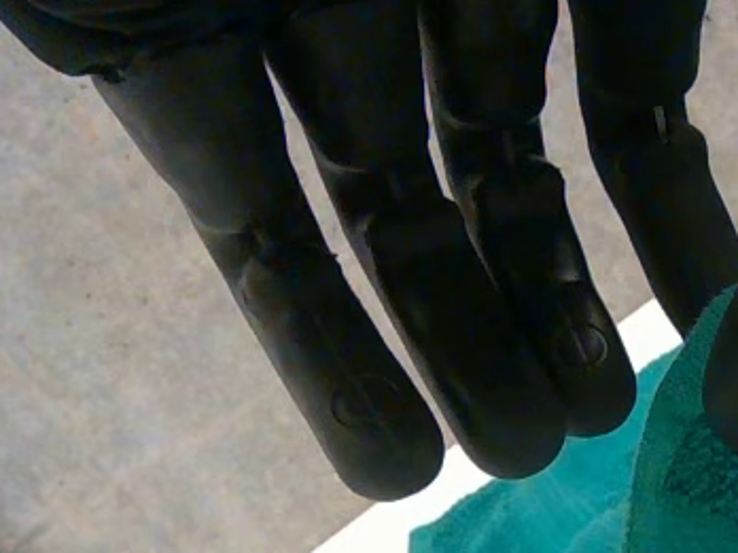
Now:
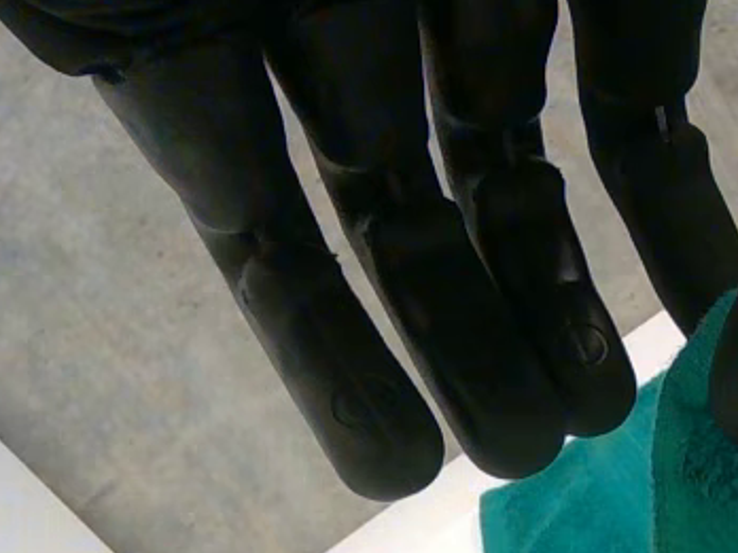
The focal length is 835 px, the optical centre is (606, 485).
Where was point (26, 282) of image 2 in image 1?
out of view
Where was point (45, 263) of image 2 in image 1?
out of view
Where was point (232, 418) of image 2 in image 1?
[165, 456]
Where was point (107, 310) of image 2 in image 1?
[34, 351]
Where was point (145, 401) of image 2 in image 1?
[75, 441]
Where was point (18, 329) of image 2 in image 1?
out of view
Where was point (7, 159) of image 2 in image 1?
out of view
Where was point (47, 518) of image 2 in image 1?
out of view
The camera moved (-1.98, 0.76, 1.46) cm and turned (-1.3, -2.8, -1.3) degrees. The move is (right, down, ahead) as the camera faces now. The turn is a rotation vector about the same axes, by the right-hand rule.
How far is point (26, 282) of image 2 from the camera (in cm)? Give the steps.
In image 1: out of view, so can't triangulate
Depth by eye ≈ 57.2 cm
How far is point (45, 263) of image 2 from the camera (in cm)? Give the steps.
In image 1: out of view, so can't triangulate
Depth by eye ≈ 57.1 cm
